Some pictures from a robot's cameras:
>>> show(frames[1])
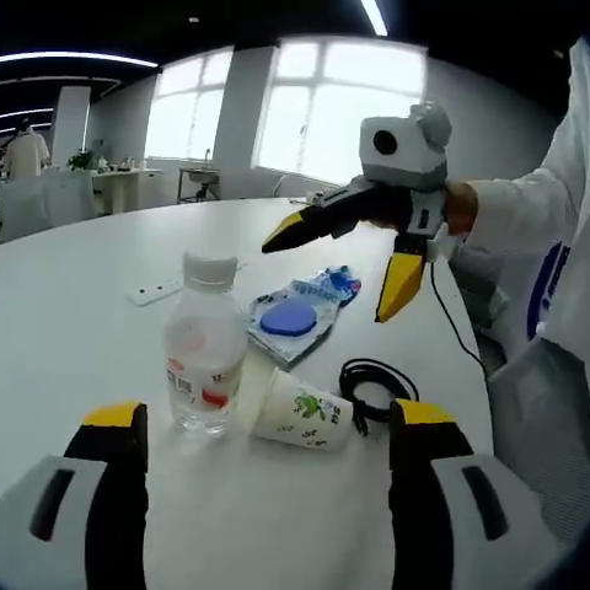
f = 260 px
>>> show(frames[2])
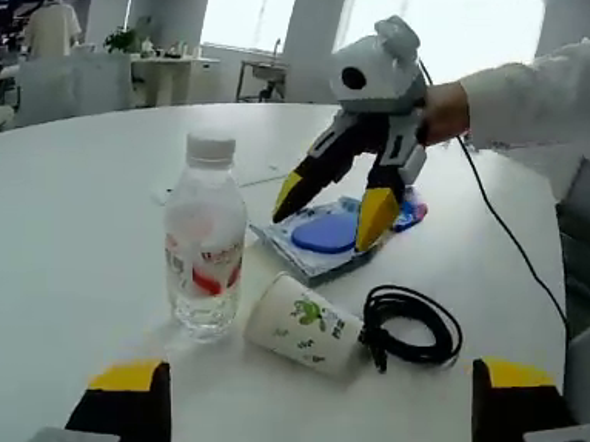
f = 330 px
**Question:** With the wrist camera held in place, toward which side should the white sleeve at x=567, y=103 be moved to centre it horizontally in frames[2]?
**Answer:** Left

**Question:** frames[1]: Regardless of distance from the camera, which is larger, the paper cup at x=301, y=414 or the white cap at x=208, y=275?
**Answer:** The paper cup

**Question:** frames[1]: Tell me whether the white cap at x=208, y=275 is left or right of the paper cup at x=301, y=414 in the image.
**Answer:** Left

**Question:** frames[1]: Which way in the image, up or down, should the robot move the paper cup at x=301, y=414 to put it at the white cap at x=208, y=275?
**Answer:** Up

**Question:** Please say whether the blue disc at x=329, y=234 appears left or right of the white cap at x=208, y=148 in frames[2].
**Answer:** Right

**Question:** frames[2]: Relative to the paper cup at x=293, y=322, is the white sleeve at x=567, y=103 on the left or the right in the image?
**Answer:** Right

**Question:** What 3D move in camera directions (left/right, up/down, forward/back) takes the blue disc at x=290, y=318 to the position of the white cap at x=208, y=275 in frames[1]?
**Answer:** Left 0.067 m, up 0.050 m, back 0.260 m

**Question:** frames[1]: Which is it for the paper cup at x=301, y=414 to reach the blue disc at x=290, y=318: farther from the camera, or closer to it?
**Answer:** Farther

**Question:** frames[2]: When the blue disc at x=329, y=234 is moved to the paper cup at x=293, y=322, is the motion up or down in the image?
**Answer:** Down

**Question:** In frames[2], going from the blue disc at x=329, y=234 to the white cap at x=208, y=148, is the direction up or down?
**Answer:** Up

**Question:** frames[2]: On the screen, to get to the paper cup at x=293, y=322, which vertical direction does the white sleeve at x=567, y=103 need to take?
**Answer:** Down

